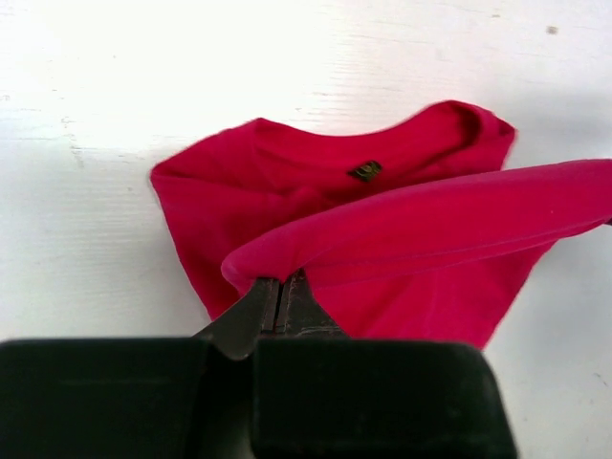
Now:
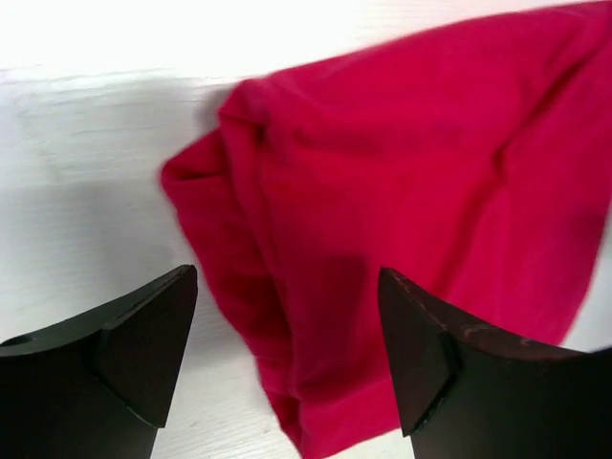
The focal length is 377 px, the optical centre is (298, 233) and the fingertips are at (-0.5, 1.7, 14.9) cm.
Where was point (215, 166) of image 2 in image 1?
[194, 169]
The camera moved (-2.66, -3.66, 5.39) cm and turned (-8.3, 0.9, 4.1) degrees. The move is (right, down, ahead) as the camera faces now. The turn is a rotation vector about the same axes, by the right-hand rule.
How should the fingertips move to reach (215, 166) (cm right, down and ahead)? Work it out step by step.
Match in image 1: (194, 169)
Lens distortion: small
Corrected for the turn = (194, 169) rotated by (8.3, -0.9, -4.1) degrees = (177, 119)
Parallax in y = 119 - 166 = -47 px
Pixels from centre = 119 - 233 = -114 px
Depth = (focal length * move down - pixels from centre * move ahead) / parallax = (377 * (-3.66) - (-114) * 5.39) / (-47) = (-1379.82 - (-614.46)) / (-47) = -765.36 / (-47) = 16.3 cm
Right of the camera = (x - centre x) * depth / focal length = (215 - 298) * 16.3 / 377 = -3.6 cm
Down from the camera = (y - centre y) * depth / focal length = (166 - 233) * 16.3 / 377 = -2.9 cm
Offset = (right, down, depth) - fingertips = (-3.6, -2.9, 16.3) - (-0.5, 1.7, 14.9) = (-3.1, -4.6, 1.4) cm
Is that point where the fingertips would close? no
